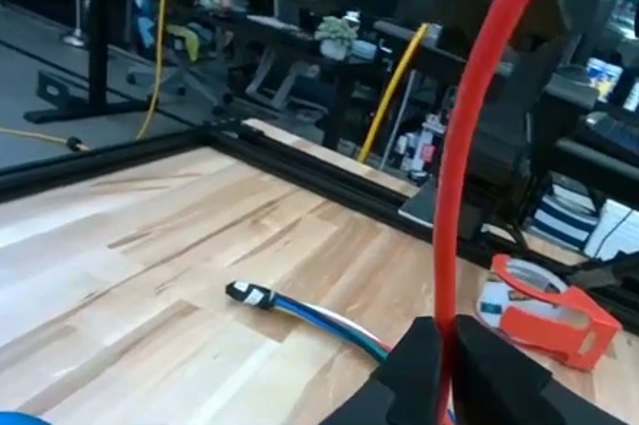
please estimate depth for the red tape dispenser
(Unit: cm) 44.3 cm
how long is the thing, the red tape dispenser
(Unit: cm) 12.8 cm
